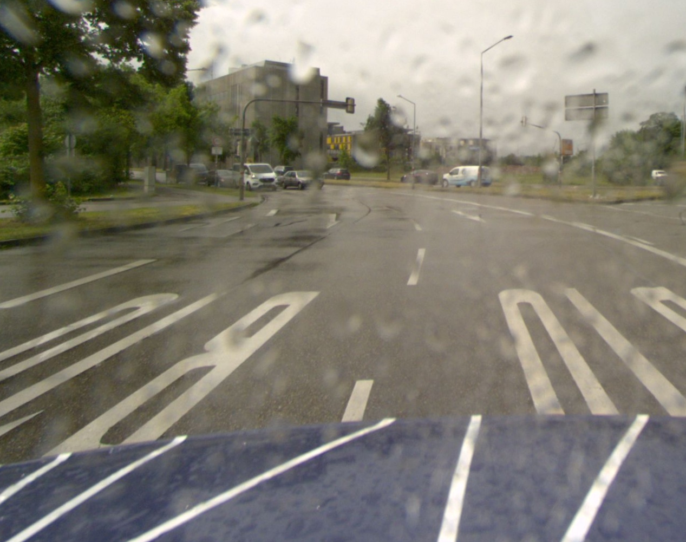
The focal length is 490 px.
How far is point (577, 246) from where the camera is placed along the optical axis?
955cm

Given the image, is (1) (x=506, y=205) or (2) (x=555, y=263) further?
(1) (x=506, y=205)

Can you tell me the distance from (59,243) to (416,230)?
802 centimetres

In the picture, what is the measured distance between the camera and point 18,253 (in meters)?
12.2

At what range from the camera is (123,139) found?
34219 mm

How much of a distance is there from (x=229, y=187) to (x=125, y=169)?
630 centimetres

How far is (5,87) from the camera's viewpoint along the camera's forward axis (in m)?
14.1

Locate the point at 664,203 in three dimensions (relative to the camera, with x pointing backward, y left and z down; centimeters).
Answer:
(-1982, -1474, -276)

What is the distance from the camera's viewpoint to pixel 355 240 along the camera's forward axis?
39.8 feet

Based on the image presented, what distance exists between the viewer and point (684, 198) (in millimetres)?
23134

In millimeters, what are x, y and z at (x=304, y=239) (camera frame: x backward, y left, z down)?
(-12507, 784, -780)

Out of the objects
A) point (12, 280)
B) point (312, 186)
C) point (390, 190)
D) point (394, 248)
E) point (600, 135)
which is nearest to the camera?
point (12, 280)

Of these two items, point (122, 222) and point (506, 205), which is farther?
point (506, 205)

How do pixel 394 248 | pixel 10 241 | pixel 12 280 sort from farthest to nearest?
pixel 10 241, pixel 394 248, pixel 12 280

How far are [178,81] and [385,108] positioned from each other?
4486 cm

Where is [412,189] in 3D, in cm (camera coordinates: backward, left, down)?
(-3544, -513, -572)

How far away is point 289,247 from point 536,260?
5297mm

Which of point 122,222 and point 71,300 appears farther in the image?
point 122,222

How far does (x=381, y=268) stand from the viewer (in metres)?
8.41

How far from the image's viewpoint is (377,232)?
13155mm

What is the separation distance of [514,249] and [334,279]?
3957mm

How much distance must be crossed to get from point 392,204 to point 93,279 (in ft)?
51.3

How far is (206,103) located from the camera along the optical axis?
40195 mm
